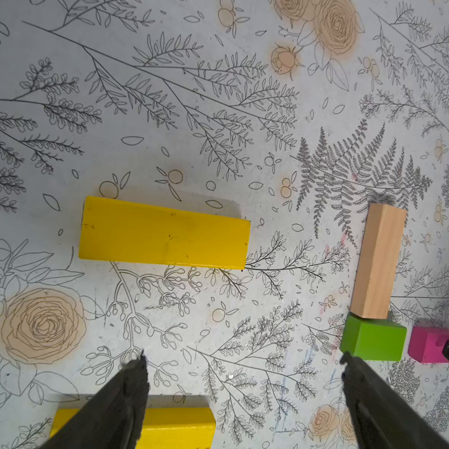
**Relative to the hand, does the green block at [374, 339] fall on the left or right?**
right

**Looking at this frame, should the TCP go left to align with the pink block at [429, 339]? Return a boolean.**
False

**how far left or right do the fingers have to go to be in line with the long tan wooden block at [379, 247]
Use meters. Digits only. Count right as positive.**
+0.112

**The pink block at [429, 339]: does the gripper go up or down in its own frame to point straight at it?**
down

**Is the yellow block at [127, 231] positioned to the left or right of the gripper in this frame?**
left

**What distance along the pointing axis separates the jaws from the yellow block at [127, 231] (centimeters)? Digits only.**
5.2

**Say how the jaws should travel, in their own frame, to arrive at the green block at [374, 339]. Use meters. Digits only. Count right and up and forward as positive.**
[+0.111, -0.084, +0.084]

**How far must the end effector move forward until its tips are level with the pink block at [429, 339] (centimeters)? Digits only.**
10.6

